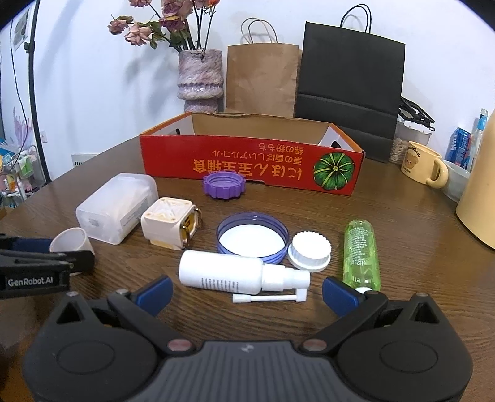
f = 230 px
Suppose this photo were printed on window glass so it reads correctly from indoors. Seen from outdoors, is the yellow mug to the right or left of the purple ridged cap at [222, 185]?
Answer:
left
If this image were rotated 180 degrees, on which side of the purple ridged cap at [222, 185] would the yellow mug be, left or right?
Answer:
left
